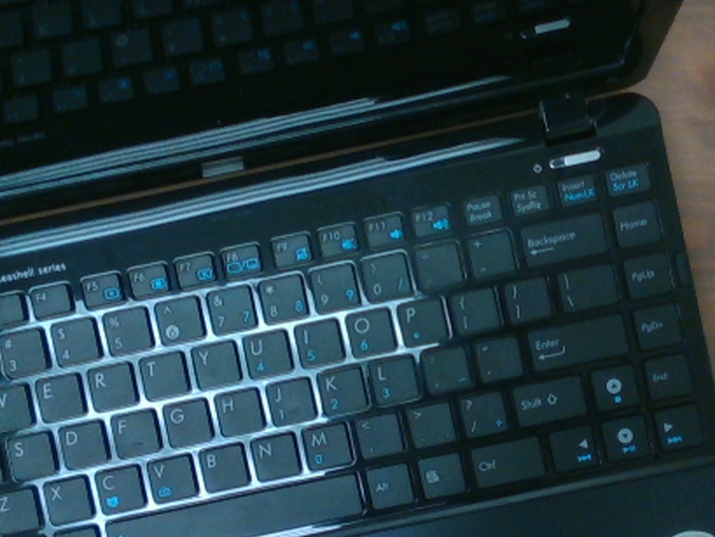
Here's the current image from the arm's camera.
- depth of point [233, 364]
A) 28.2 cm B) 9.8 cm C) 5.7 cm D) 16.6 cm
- A
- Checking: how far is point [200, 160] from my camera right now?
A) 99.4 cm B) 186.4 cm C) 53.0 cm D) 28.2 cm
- D
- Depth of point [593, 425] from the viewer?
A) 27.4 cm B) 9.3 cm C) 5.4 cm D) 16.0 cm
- A
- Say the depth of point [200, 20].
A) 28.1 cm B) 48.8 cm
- A
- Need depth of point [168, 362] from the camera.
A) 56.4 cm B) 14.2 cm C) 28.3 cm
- C
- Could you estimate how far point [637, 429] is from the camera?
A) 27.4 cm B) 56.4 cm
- A
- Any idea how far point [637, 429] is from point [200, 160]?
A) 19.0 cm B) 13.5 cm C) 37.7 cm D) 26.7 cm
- B
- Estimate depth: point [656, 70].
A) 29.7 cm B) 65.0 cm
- A
